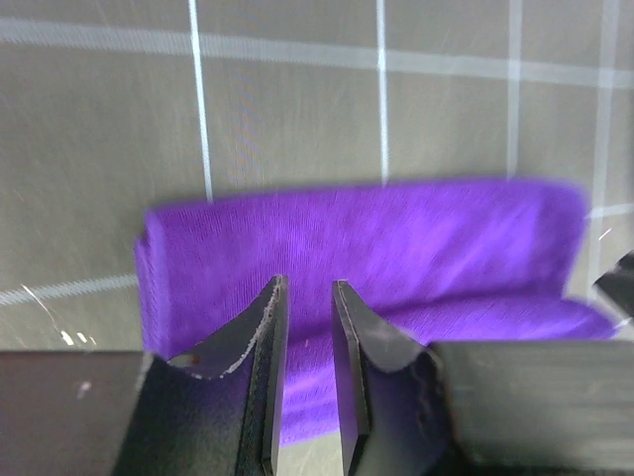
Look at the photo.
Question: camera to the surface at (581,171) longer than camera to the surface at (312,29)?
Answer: Yep.

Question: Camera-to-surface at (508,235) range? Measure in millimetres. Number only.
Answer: 257

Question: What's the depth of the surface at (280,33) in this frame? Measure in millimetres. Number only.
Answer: 197

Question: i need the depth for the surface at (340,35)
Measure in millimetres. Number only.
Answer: 210

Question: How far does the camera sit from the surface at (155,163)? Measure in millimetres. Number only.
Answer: 180

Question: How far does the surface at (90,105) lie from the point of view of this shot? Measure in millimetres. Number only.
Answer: 167

